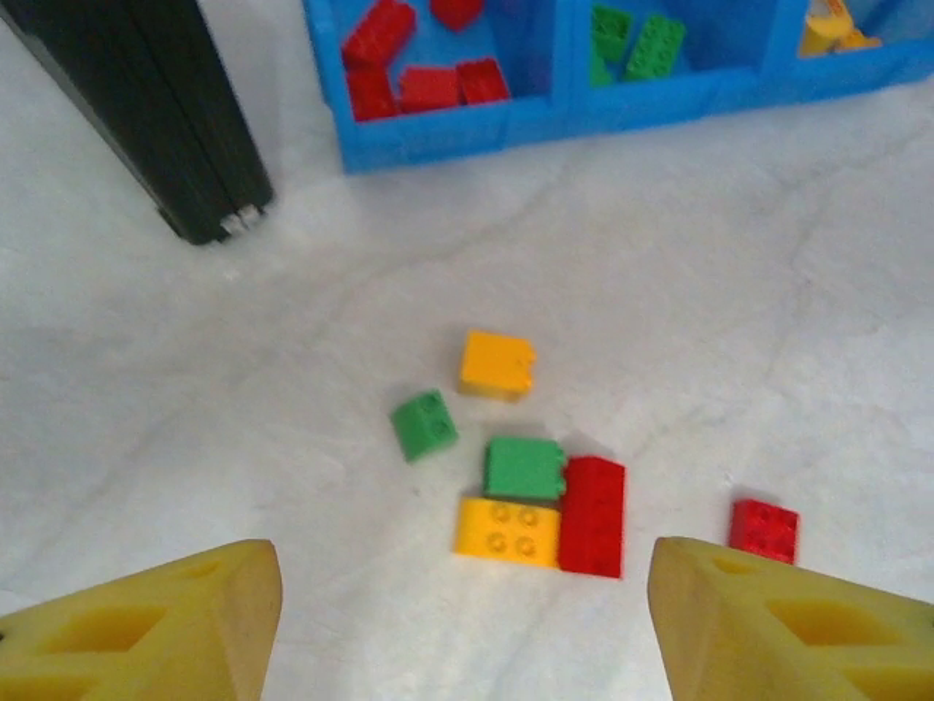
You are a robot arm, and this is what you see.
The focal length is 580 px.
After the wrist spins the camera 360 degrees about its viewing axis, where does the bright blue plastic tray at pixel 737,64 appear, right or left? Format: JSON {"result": "right"}
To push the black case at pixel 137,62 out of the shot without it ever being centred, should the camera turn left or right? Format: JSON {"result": "right"}
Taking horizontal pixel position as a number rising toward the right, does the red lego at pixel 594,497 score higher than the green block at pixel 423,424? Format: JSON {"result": "yes"}
